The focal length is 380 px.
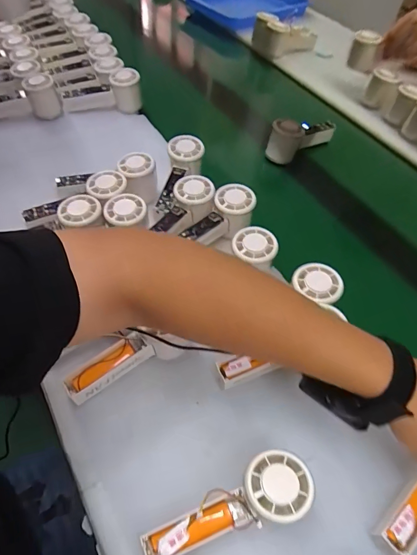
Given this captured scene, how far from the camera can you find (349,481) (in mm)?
381

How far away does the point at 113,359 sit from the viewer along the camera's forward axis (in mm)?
389

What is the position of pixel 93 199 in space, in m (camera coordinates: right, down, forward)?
(-0.159, -0.102, 0.514)

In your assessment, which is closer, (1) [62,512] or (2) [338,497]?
(2) [338,497]

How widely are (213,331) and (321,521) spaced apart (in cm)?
21.5

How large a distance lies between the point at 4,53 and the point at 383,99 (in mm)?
798

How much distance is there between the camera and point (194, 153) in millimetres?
603

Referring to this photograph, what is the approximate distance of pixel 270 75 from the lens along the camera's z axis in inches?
43.08

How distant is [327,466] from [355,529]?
2.32 inches

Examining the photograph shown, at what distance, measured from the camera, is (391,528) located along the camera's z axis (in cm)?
31.7

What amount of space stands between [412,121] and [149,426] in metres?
0.78

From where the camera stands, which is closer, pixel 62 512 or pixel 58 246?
pixel 58 246

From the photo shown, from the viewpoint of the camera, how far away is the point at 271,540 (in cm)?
31.7

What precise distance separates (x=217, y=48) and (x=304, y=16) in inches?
10.30

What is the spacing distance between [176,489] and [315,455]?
0.15m

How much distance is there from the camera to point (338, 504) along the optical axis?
359 millimetres

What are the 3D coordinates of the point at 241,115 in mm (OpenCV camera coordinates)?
(120, -616, 1534)

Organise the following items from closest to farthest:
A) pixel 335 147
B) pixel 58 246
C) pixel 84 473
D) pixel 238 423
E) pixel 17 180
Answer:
pixel 58 246, pixel 84 473, pixel 238 423, pixel 17 180, pixel 335 147

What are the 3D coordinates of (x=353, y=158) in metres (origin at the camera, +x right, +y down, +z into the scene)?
(0.321, -0.258, 0.893)

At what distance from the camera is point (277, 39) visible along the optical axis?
3.276ft

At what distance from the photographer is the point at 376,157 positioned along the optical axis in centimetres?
86.2

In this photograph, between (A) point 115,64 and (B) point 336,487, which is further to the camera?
(A) point 115,64

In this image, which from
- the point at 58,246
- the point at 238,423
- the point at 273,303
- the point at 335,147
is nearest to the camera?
the point at 58,246
